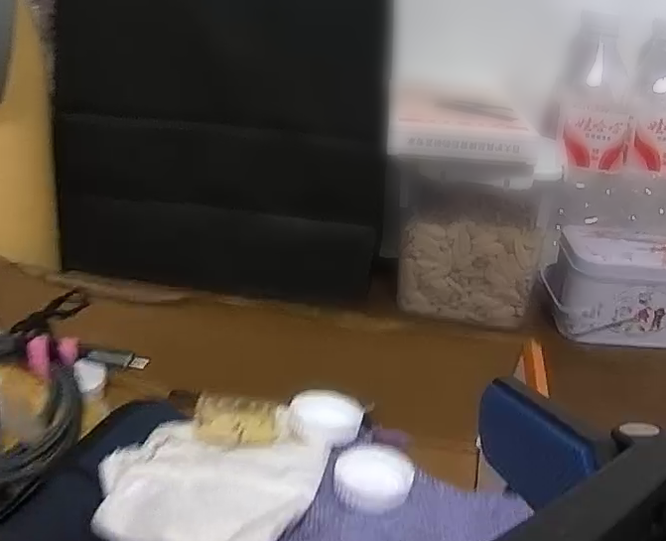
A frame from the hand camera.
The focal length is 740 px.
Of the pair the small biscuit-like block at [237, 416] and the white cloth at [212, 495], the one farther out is the small biscuit-like block.
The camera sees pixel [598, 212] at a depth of 57 centimeters.
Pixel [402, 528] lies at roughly 25 centimeters from the camera.
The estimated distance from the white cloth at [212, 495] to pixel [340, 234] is 31 centimeters.
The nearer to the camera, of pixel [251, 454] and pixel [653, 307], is pixel [251, 454].
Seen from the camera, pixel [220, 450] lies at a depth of 27 centimeters.
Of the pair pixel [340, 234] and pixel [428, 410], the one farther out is pixel [340, 234].
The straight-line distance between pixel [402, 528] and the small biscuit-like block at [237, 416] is 8 centimeters.
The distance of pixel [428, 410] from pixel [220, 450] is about 15 centimeters.
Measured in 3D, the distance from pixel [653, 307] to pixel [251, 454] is 35 centimeters.
